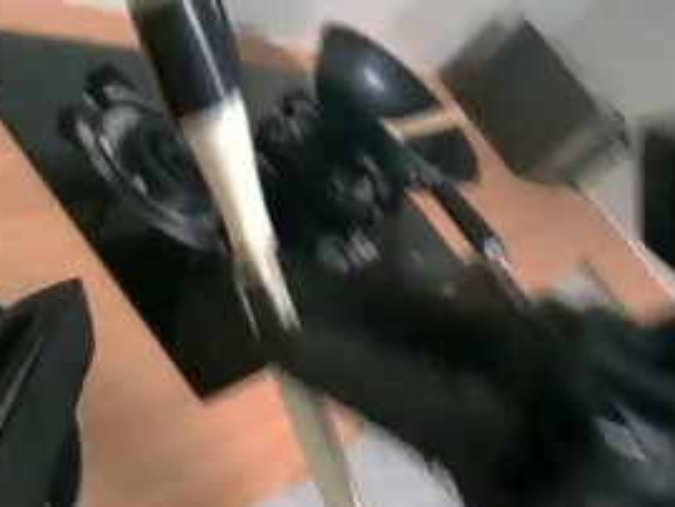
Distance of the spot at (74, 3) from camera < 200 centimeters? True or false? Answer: true
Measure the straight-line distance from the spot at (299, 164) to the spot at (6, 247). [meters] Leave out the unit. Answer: 0.369
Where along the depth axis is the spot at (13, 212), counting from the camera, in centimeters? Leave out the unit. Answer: 65.2
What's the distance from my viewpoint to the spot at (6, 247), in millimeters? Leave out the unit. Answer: 620
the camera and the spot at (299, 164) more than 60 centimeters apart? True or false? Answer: true
